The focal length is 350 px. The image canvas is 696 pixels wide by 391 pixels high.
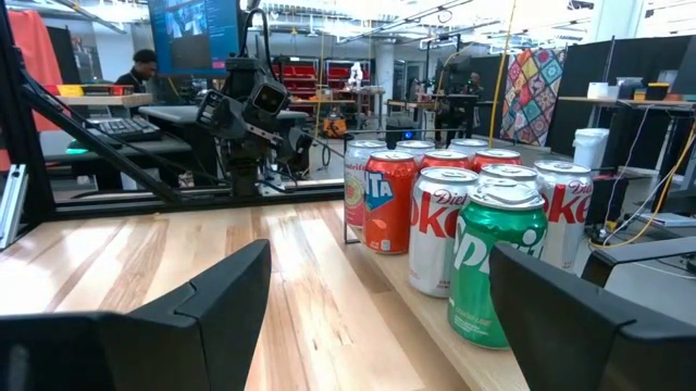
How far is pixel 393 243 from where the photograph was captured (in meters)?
0.43

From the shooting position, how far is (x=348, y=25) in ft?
15.94

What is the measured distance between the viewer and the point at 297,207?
29.23 inches

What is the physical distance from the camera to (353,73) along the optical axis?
491.2cm

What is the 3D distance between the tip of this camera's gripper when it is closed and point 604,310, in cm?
5.7

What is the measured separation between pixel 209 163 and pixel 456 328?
1179 mm

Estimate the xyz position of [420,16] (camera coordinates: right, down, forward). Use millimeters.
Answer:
(930, -2506, 4765)

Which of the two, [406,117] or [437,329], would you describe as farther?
[406,117]

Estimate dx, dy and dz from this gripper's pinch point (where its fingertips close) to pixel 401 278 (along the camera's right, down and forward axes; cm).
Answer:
(4.5, 7.1, 28.3)

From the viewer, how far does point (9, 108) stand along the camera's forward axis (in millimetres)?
594

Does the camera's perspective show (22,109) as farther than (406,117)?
No

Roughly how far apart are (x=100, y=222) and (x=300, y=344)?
1.804 feet

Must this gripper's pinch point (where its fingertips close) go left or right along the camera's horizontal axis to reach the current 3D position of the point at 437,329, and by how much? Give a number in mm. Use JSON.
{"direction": "right", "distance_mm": 66}

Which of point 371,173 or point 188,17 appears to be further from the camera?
point 188,17

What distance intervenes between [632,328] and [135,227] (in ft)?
2.44

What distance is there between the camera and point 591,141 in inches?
137.77

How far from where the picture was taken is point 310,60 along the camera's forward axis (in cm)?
489.1

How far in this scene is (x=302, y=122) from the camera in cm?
65.6

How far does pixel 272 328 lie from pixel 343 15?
517.1cm

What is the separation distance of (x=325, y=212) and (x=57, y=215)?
52.7 cm

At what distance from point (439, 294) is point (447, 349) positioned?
0.07 m

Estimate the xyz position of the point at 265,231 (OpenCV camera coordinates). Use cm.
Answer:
(-15.7, 6.0, 63.3)

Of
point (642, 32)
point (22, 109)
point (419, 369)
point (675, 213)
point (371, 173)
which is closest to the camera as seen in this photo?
point (419, 369)

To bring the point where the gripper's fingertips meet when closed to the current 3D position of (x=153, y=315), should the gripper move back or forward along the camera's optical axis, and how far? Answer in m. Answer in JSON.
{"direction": "back", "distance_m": 0.048}

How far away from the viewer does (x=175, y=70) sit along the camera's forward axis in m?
1.86

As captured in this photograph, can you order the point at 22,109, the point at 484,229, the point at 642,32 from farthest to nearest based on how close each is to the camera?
the point at 642,32 > the point at 22,109 > the point at 484,229

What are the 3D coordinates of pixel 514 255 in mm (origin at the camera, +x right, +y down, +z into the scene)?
(43, 15, 93)
